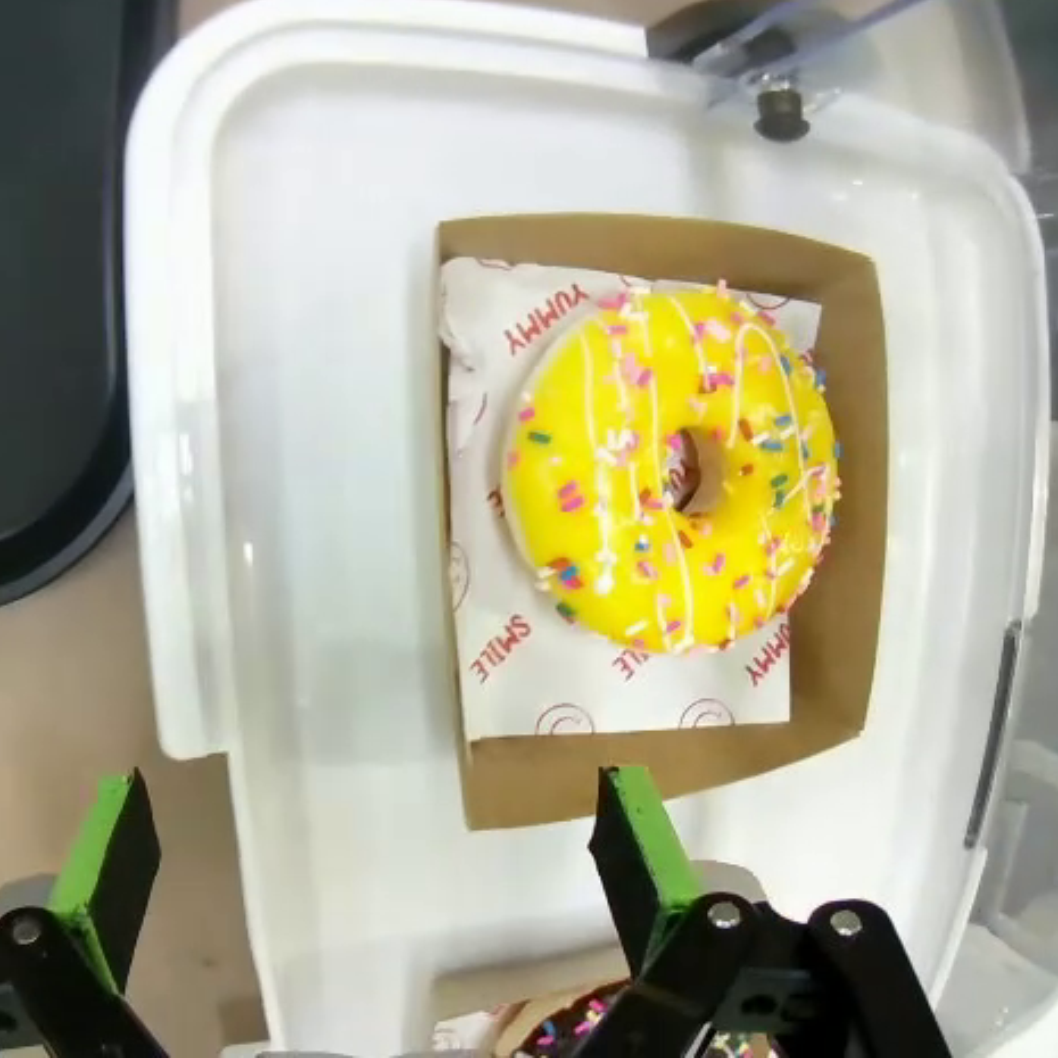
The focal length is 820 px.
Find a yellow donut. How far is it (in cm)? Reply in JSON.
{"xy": [660, 374], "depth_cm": 18.7}
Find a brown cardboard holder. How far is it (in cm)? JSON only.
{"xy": [519, 779], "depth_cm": 20.8}
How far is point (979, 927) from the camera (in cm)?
28.1
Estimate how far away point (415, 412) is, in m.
0.21
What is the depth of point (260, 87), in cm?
17.0
